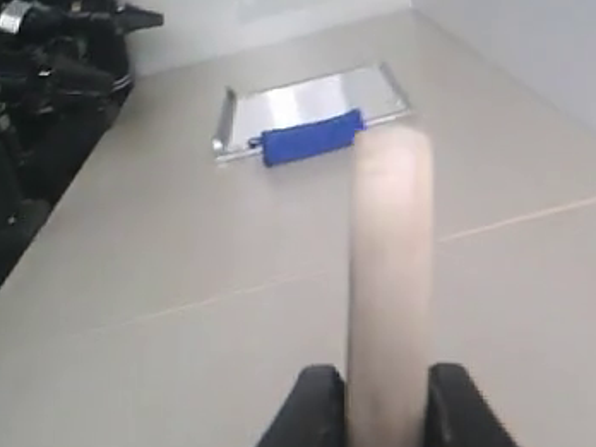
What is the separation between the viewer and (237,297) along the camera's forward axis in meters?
0.816

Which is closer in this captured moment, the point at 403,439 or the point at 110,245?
the point at 403,439

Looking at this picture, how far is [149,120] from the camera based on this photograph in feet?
5.367

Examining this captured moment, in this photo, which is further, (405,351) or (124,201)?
(124,201)

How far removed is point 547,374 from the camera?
0.578 meters

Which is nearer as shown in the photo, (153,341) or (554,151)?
(153,341)

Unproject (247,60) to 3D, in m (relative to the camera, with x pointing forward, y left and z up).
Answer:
(1.964, 0.116, 0.377)

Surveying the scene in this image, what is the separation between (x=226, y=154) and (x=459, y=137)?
0.362 metres

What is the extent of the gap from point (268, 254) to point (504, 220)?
0.815ft

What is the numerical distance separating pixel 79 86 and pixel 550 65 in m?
0.613

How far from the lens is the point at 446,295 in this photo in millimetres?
715

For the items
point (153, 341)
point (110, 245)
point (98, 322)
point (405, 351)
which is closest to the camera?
point (405, 351)

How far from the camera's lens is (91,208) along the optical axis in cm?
120.3

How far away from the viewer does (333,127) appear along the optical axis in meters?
1.181

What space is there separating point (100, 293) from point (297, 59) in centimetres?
104.6

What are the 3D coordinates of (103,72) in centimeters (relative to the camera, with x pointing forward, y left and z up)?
(112.5, 25.1, 19.7)

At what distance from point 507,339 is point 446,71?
0.884 m

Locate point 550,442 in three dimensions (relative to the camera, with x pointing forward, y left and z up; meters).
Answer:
(0.515, -0.156, -0.135)

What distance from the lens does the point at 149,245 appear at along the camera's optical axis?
1008 millimetres

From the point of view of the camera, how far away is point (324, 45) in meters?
1.912

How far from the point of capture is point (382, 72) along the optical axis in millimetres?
1524

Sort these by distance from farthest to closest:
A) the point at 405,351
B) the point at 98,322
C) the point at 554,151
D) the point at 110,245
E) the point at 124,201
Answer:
the point at 124,201
the point at 110,245
the point at 554,151
the point at 98,322
the point at 405,351

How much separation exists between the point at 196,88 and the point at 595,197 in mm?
1156
